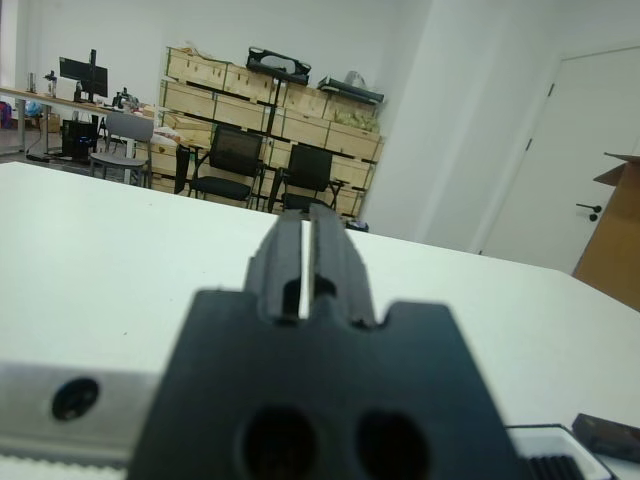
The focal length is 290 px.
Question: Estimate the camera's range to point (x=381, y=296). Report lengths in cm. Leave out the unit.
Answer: 41

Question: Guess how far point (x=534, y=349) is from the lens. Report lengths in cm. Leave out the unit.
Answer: 37

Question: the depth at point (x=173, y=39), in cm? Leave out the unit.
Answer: 286

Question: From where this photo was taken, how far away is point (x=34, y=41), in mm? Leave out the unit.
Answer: 2799

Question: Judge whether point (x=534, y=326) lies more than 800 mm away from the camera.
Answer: Nope.

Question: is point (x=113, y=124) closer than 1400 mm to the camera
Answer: Nope.

